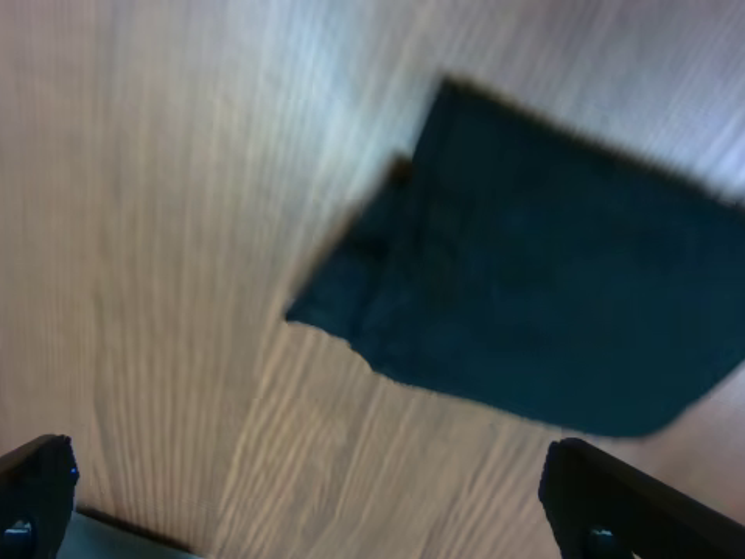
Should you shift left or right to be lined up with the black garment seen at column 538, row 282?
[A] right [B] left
[A]

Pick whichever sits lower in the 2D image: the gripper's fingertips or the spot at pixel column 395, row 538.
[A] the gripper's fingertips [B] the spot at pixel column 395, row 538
[B]

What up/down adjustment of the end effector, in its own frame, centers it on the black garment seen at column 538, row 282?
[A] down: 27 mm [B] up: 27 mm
[A]

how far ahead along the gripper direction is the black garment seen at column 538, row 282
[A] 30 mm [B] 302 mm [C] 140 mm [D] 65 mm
[C]

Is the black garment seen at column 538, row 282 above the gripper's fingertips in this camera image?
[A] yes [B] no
[A]

